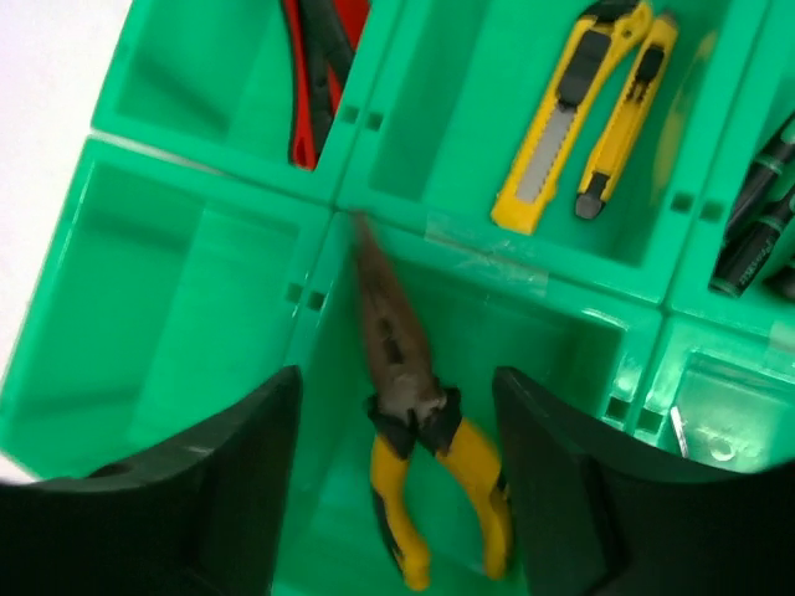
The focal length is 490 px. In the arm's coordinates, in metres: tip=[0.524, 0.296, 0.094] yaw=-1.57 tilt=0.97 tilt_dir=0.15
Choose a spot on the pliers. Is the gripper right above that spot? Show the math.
Pliers: at (410, 409)
Going straight down, the gripper lands at: (421, 373)
Gap right in the picture ≈ -0.005 m
Gap up in the picture ≈ -0.014 m
Picture right, in the arm's axes = (cos(yaw), sin(yaw)) = (cos(-1.57), sin(-1.57)) = (0.001, -1.000)
Picture up, in the arm's axes = (-sin(yaw), cos(yaw)) = (1.000, 0.001)
Move = gap right × picture right + gap up × picture up = -0.005 × (0.001, -1.000) + (-0.014) × (1.000, 0.001) = (-0.014, 0.005) m
Goal = tip + move = (0.524, 0.296) + (-0.014, 0.005) = (0.510, 0.301) m
Distance to move = √((-0.014)² + 0.005²) = 0.015 m
Lined up (within 0.02 m)? 0.015 < 0.02, so yes
